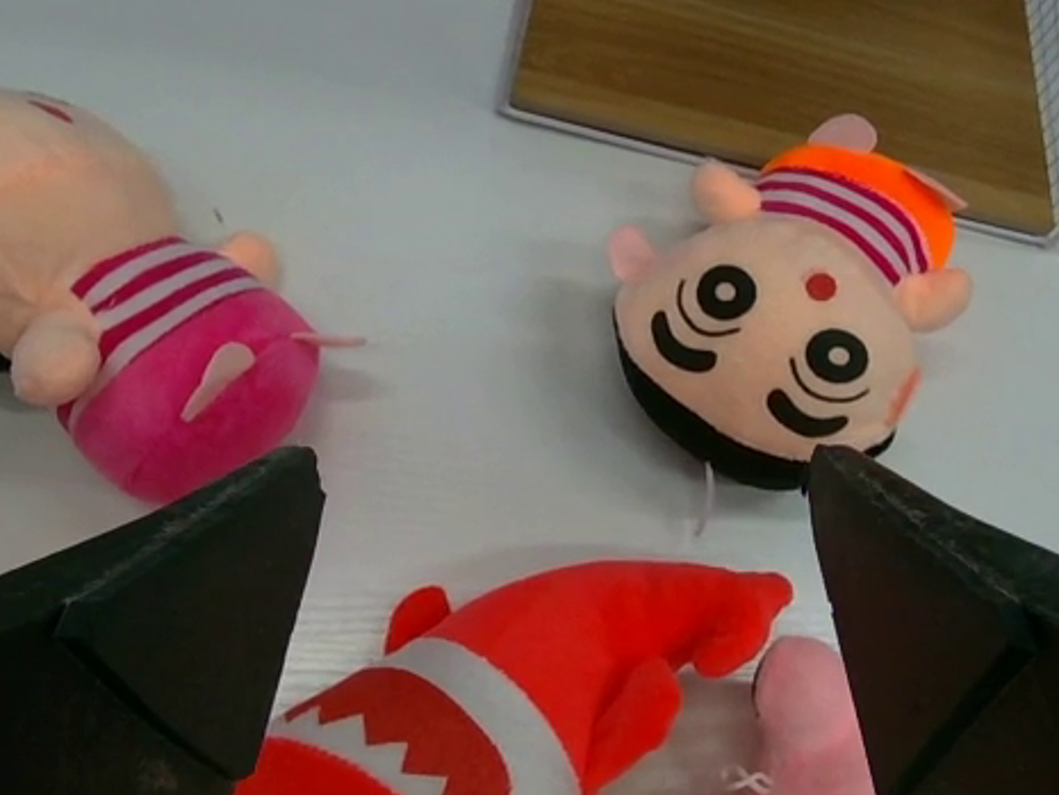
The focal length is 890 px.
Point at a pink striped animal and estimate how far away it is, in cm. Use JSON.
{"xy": [165, 349], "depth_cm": 28.2}
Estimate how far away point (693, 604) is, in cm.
29.3
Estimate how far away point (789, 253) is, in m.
0.322
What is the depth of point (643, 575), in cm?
30.4
